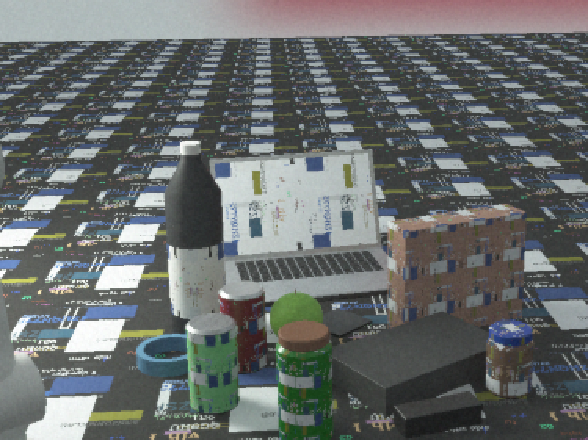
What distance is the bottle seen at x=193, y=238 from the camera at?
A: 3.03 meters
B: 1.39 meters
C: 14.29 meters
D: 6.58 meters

B

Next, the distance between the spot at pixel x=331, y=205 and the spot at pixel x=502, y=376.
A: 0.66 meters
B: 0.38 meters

A

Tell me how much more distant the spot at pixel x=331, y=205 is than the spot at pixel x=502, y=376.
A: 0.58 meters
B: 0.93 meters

A

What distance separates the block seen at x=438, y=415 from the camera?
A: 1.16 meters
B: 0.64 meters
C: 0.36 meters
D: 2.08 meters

A

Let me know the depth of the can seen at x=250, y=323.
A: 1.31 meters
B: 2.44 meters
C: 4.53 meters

A

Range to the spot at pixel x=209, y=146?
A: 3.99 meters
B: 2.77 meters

B

